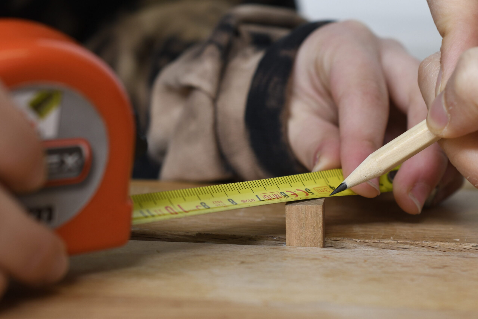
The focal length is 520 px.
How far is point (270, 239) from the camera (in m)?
0.198
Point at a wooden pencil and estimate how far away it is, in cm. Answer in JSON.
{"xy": [390, 155], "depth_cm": 17.7}
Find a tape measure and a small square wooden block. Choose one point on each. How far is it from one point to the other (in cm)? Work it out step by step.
Tape measure: at (242, 196), depth: about 19.7 cm
Small square wooden block: at (305, 223), depth: about 18.9 cm
Gap across the image: about 2.5 cm
Depth gap = 19.7 - 18.9 = 0.8 cm
Distance = sqrt(gap across the image^2 + depth gap^2) = sqrt(2.5^2 + 0.8^2) = 2.6 cm
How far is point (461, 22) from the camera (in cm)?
17.7
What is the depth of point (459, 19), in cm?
17.7
